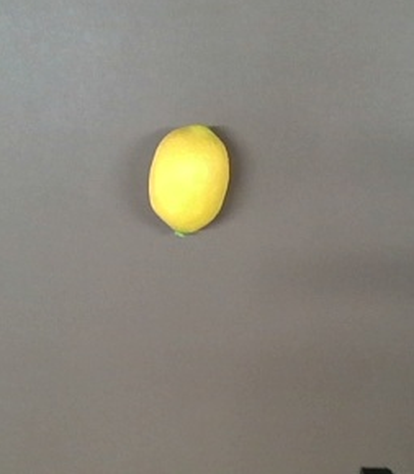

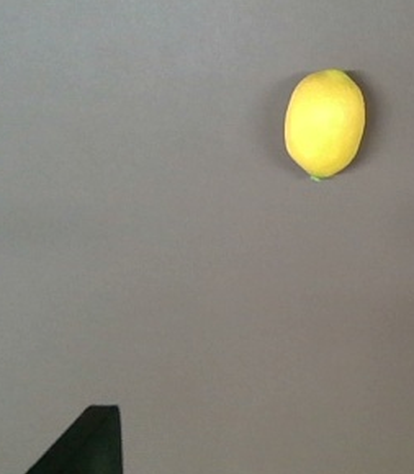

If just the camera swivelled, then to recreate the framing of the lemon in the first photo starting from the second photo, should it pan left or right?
Right

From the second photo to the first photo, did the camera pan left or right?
Right

